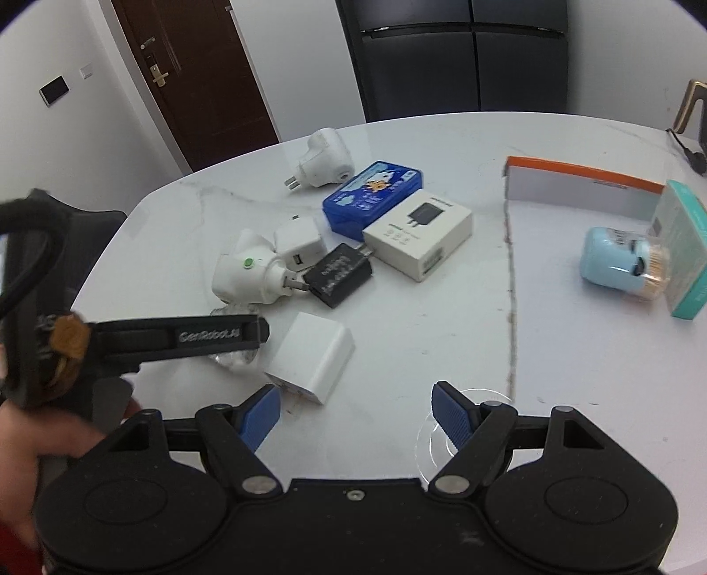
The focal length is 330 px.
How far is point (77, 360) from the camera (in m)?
0.106
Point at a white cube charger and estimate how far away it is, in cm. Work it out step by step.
Pixel: (309, 358)
Edge pixels: (283, 339), (342, 373)
Span in the image = sqrt((342 - 283)**2 + (373 - 339)**2) = 68 px
Actual span ~ 4.6 cm
Distance = focal length * actual span / span in the image = 330 * 4.6 / 68 = 22.3 cm
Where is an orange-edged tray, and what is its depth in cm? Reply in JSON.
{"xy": [583, 181], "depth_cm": 23.9}
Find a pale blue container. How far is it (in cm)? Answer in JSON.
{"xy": [614, 261], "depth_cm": 17.9}
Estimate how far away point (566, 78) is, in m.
0.862
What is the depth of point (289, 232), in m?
0.284
